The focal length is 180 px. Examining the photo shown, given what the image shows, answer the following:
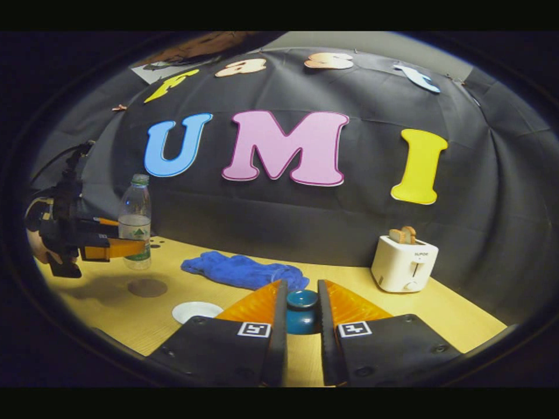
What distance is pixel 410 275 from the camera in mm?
309

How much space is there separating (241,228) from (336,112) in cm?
54.6

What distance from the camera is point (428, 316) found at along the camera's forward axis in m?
0.19

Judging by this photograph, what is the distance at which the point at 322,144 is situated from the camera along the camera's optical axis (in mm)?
486

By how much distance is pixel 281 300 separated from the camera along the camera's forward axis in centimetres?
9.9

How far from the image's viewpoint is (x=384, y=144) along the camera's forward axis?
442 mm

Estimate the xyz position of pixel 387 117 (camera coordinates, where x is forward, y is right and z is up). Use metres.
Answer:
(0.416, 0.340, 0.364)

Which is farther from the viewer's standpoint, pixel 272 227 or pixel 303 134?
pixel 272 227

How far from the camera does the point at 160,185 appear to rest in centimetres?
63.3

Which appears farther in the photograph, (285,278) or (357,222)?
(357,222)

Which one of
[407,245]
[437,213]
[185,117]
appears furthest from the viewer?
[185,117]

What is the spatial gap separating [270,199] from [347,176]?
0.25 m

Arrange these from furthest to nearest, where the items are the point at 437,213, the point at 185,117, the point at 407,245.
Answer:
the point at 185,117 → the point at 437,213 → the point at 407,245

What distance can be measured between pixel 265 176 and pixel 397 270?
481 millimetres

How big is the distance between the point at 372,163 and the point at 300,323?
1.716 ft

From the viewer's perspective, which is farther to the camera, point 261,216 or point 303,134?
point 261,216

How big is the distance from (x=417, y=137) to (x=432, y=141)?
70mm

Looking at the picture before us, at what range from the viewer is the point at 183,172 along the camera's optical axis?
1.953ft

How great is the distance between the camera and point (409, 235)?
39.3cm

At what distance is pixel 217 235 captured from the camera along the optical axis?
62.3 cm

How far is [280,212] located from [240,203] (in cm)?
13.8

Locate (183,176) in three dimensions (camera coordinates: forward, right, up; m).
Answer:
(0.598, -0.383, 0.153)

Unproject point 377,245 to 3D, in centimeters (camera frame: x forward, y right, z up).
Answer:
(50.1, 31.9, -13.2)
